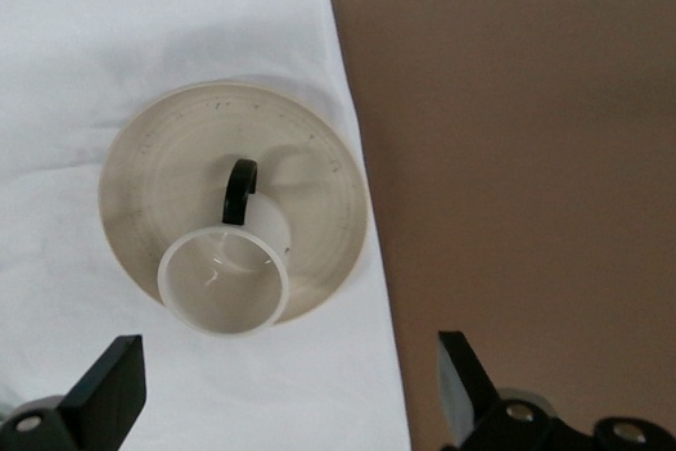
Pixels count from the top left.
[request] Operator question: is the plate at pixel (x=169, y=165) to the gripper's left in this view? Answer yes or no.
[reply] yes
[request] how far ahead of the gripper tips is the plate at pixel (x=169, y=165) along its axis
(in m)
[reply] 0.26 metres
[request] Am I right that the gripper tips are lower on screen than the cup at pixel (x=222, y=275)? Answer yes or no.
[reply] yes
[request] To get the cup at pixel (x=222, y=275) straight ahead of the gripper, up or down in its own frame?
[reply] down
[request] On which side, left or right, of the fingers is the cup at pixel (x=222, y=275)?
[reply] left
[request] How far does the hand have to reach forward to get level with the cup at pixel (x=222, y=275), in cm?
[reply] 28 centimetres
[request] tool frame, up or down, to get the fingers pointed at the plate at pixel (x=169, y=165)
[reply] up
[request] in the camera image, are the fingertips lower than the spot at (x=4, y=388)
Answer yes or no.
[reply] no
